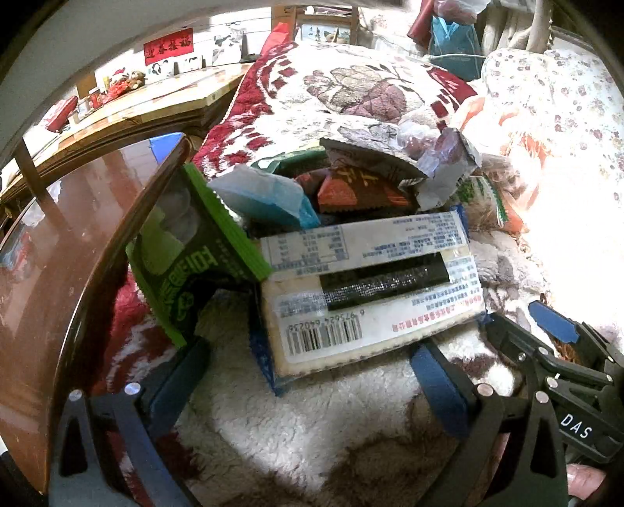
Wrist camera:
Along the camera's viewing axis, point column 454, row 255 is 9.9 cm out.
The camera's distance to point column 504, row 354 comes out to 9.6 cm.
In this image, the depth of point column 254, row 461 is roughly 7.2 cm.
Given point column 201, row 193 and point column 382, row 137, the farther one from the lens is point column 382, row 137.
